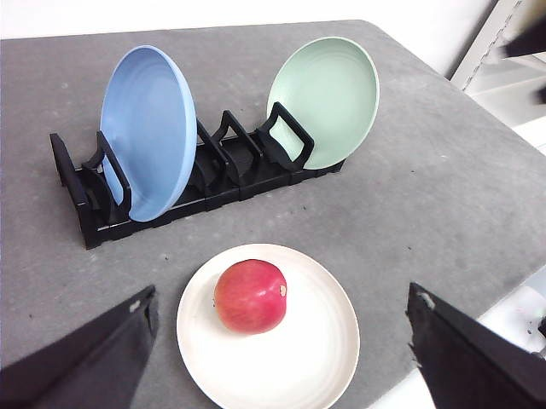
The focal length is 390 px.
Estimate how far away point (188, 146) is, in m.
0.395
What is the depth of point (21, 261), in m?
0.430
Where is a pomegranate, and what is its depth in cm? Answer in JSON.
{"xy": [249, 295], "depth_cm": 39.3}
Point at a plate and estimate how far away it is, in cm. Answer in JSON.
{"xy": [316, 359], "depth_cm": 43.3}
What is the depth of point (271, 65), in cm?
84.5
